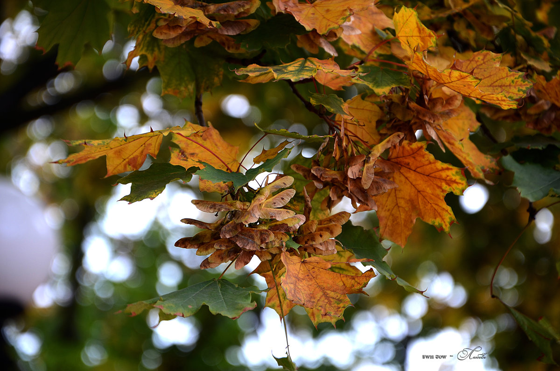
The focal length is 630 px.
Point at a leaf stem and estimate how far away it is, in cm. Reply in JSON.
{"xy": [280, 309], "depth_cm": 56.6}
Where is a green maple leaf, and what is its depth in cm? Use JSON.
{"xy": [199, 297], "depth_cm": 50.2}
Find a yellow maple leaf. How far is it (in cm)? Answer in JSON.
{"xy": [121, 150], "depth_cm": 55.3}
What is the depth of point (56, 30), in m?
0.704
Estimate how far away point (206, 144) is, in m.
0.564
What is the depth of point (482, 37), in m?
0.719
